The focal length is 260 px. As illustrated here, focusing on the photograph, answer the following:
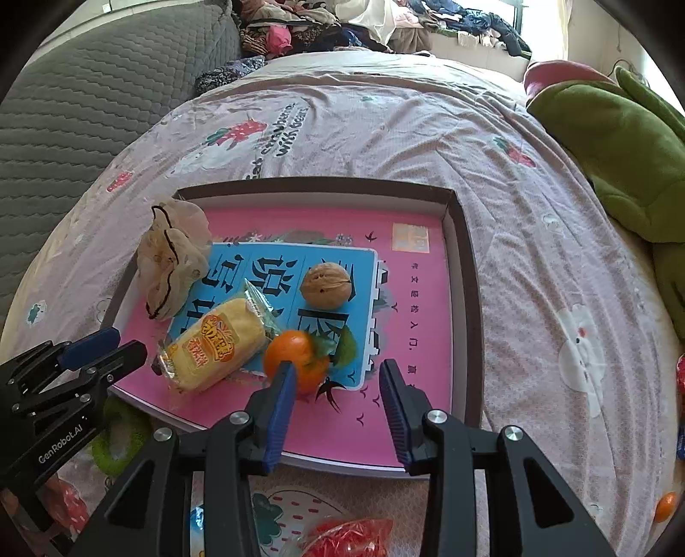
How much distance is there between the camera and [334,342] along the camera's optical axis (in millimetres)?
178

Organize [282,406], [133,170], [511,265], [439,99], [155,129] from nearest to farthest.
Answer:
[282,406] < [511,265] < [133,170] < [439,99] < [155,129]

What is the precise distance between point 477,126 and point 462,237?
302 millimetres

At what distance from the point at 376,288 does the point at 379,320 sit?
26 mm

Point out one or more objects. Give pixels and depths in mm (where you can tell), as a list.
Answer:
- leafy orange (296, 358)
- walnut (326, 285): 173 mm
- wrapped yellow rice cake (218, 345): 153 mm

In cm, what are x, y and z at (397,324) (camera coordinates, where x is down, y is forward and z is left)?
(1.7, 18.0, -4.0)

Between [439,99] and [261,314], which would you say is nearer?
[261,314]

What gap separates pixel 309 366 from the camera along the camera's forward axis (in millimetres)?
136

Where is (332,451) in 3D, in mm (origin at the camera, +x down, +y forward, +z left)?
(92, 141, 5)

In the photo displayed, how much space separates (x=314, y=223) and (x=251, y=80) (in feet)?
2.452

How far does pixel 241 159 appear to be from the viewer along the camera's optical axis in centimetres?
30.1

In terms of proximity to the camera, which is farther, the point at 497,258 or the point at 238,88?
the point at 238,88

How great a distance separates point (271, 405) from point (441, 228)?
0.205 meters

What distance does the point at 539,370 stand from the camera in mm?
150

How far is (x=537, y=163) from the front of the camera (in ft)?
0.904

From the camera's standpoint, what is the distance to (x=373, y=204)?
23.2 cm

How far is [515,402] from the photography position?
0.142 m

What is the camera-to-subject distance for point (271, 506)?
0.400 ft
